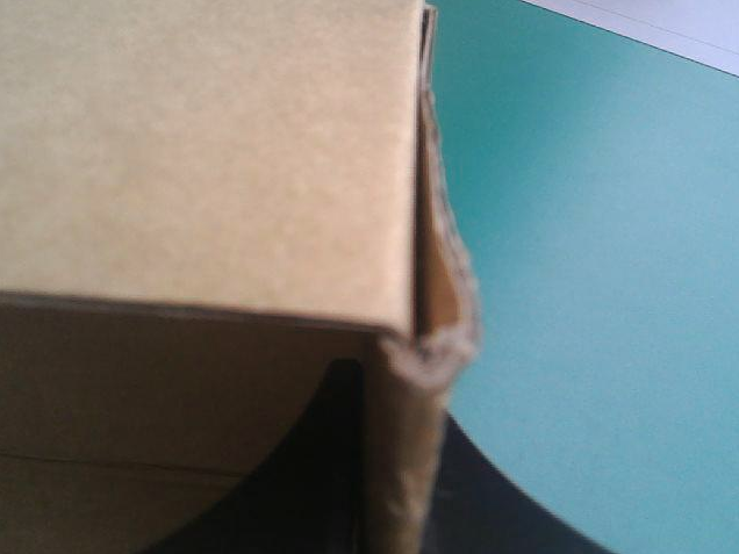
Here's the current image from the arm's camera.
- sensor-to-point [629, 501] distance: 24 cm
- est. distance point [638, 417] to point [561, 296]: 7 cm
- larger camera distance point [422, 483] or point [609, 148]: Point [609, 148]
- farther object (point [638, 417] | point [624, 93]): Point [624, 93]
